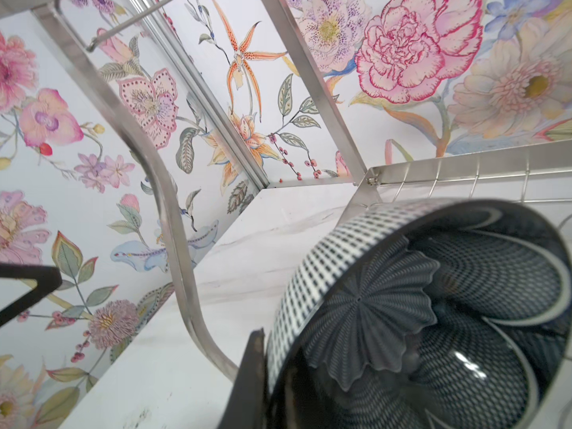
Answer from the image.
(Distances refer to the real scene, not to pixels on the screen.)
dist the spot at pixel [570, 43] to the spot at pixel [491, 119]? approximately 0.092m
Can you tell how far the spot at pixel [108, 269] is from the camera? approximately 0.527m
In terms of depth, which comes first from the camera: the spot at pixel [164, 318] or the spot at pixel [359, 407]? the spot at pixel [359, 407]
is the spot at pixel [491, 119] further away than 0.2m from cam
Reply YES or NO. YES
Out of the spot at pixel [259, 122] and the spot at pixel [570, 43], which is closer in? the spot at pixel [570, 43]
